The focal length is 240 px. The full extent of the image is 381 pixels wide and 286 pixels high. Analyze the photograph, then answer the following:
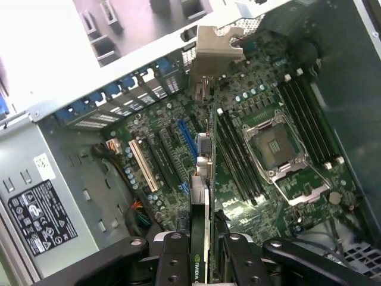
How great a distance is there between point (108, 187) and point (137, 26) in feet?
0.864

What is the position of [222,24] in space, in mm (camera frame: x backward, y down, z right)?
(-217, -113, 30)

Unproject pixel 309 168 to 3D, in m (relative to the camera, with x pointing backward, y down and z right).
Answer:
(-0.366, 0.035, 0.187)

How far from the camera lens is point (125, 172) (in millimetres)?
369

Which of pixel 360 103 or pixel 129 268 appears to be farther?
pixel 360 103

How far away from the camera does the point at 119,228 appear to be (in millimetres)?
294

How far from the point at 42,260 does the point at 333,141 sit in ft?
1.353

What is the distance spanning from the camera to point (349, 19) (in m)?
0.231

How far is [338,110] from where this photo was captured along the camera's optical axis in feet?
1.081

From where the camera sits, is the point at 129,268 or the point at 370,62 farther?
the point at 370,62

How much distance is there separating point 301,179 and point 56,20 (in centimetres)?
47.8

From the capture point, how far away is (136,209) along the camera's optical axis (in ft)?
1.098

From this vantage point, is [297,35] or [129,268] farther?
[297,35]

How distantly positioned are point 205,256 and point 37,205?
7.51 inches

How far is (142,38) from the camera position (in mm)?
385

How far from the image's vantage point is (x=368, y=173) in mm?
327

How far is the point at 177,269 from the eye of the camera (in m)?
0.080
